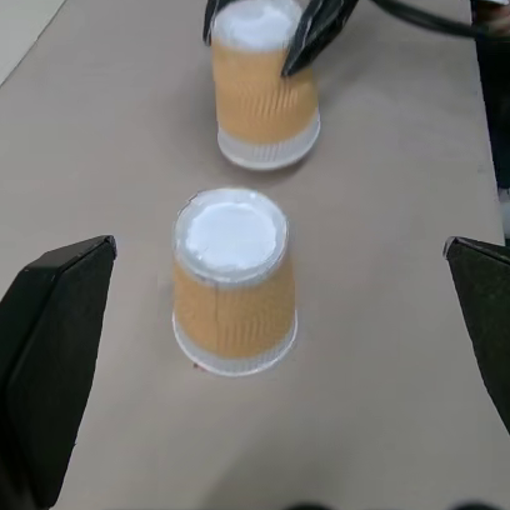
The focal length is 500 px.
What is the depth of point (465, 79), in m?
0.404
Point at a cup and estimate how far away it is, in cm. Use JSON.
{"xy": [235, 321], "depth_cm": 22.5}
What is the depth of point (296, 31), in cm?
27.1
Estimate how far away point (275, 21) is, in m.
0.276
